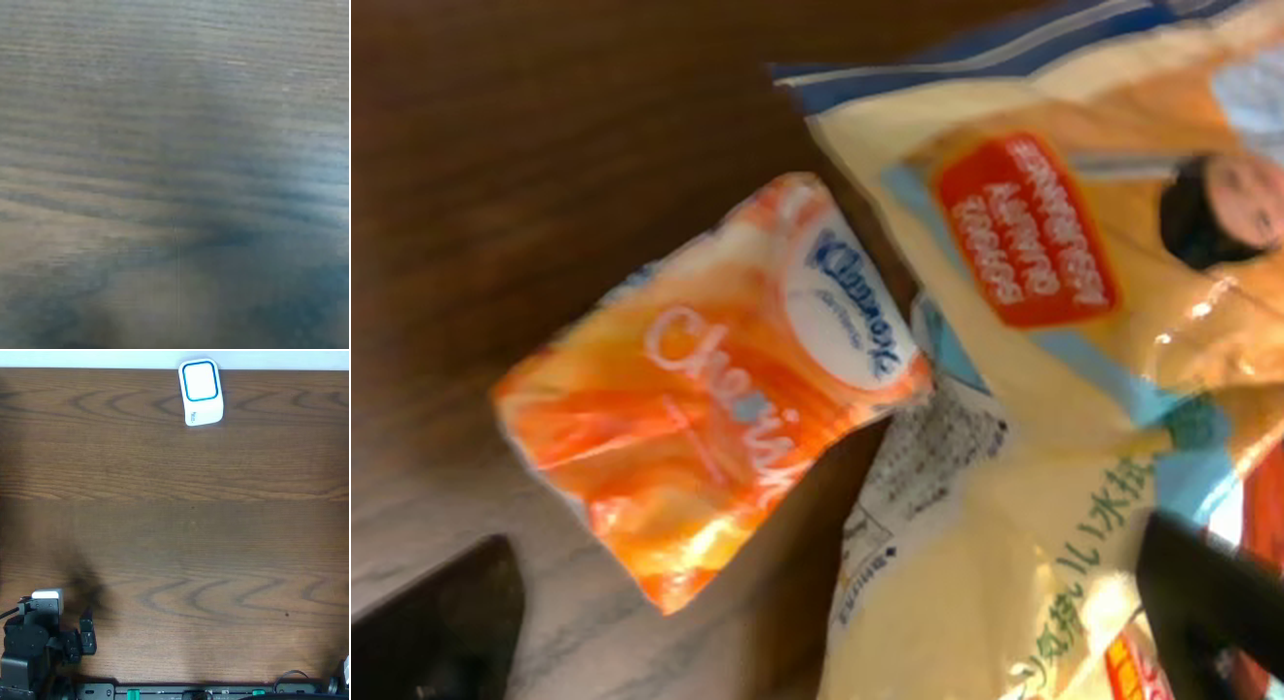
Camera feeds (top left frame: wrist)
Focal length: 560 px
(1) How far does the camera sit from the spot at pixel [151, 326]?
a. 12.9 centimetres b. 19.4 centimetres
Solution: b.
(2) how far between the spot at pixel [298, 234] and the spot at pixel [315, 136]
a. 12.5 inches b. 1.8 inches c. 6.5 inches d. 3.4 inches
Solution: b.
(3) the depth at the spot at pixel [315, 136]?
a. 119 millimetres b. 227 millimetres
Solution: b.
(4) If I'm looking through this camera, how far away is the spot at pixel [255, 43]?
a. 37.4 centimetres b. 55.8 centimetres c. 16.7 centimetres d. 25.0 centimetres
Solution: d.
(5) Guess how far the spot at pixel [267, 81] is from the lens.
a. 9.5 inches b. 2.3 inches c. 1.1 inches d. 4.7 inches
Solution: a.
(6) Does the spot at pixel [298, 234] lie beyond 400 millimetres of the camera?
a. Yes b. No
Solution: b.
